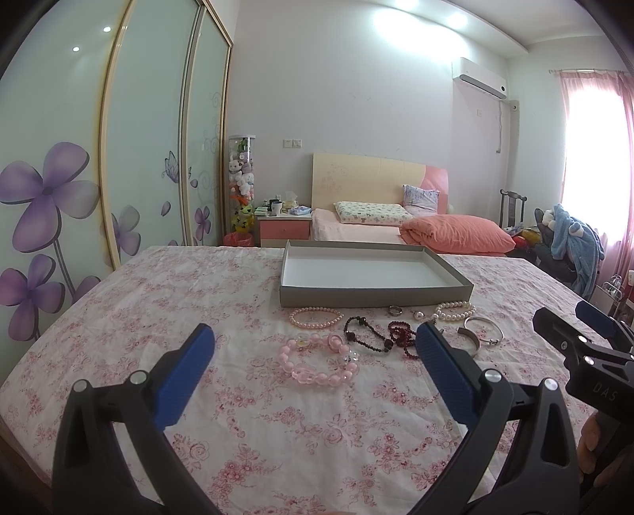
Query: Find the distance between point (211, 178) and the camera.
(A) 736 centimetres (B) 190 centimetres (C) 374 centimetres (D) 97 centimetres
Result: B
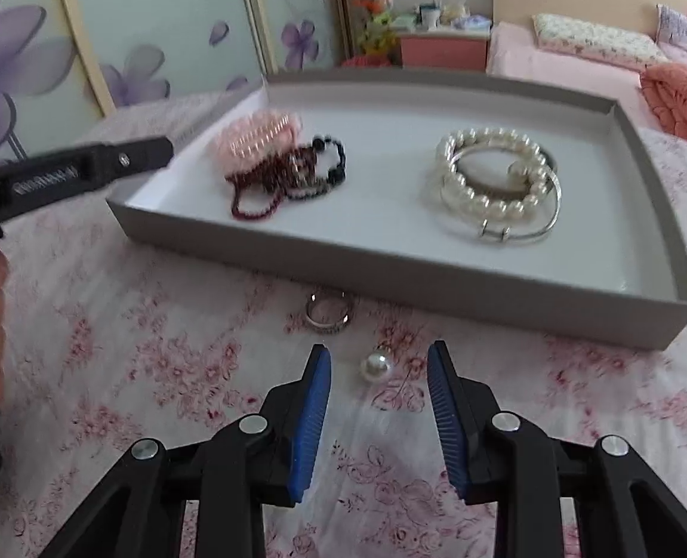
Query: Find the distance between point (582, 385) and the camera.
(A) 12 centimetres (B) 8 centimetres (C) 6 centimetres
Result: A
